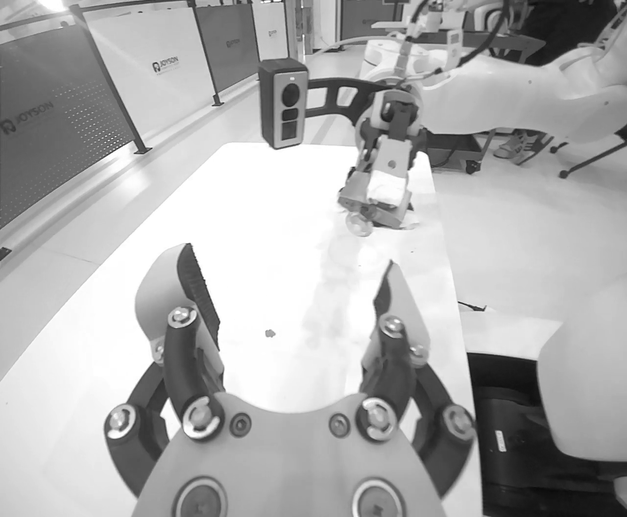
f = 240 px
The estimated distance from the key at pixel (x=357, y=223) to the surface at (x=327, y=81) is 16 cm.
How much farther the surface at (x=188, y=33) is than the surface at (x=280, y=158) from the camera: 173 cm.
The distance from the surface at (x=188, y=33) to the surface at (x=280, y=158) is 303 cm.
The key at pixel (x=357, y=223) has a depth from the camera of 15 cm.
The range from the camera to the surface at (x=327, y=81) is 22 cm.
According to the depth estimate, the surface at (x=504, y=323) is 55 cm from the camera.
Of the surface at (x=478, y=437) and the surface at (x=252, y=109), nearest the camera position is the surface at (x=478, y=437).
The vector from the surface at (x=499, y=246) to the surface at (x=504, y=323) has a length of 90 cm.
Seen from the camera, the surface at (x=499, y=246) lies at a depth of 120 cm.
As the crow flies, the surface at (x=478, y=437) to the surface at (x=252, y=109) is 354 cm.
